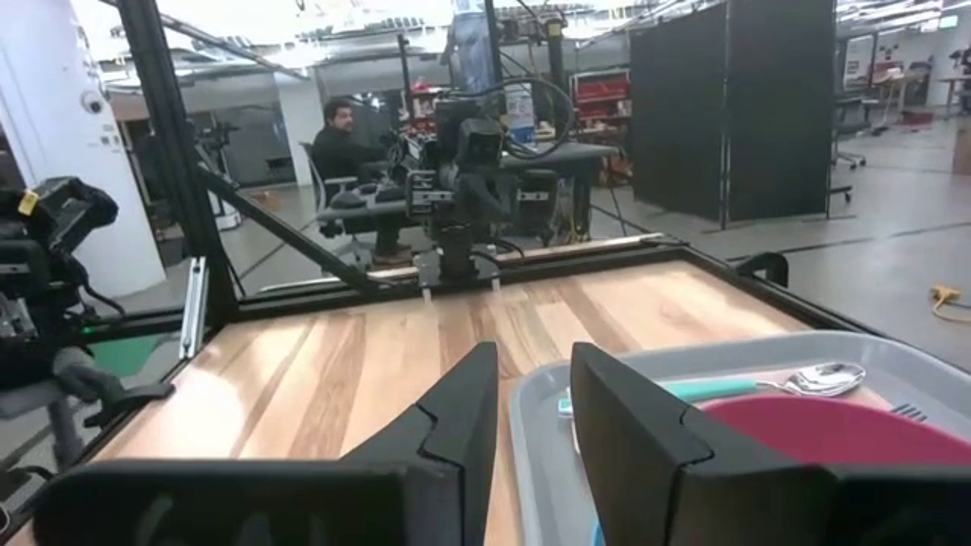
Measured from the fingertips, the spoon located at [827, 379] is 0.411m away.
